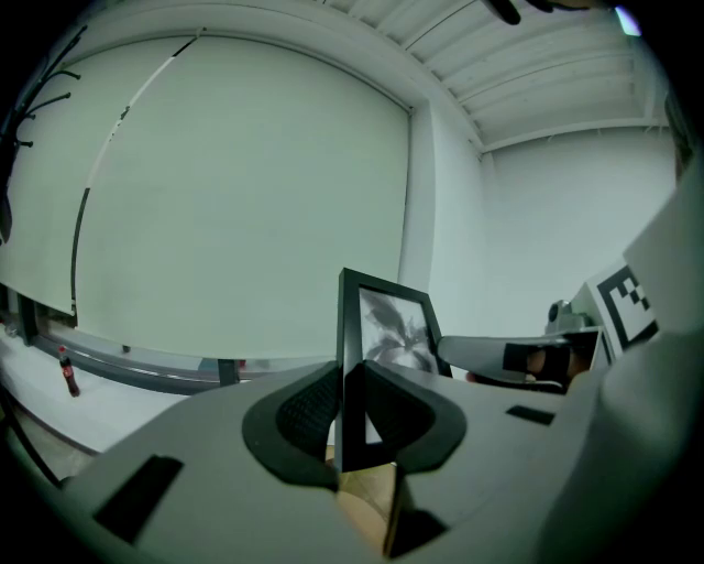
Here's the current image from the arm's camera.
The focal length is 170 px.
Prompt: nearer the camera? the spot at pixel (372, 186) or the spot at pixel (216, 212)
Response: The spot at pixel (216, 212) is closest.

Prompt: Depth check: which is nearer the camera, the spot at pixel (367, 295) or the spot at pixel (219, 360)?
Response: The spot at pixel (367, 295) is closer.

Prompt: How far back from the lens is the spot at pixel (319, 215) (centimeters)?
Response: Approximately 71.1cm.

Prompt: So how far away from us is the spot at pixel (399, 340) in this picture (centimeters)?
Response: Its depth is about 13.5cm.

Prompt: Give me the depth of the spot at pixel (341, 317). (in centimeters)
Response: About 13.0cm.

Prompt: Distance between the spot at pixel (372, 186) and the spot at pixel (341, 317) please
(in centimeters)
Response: Roughly 91.5cm.

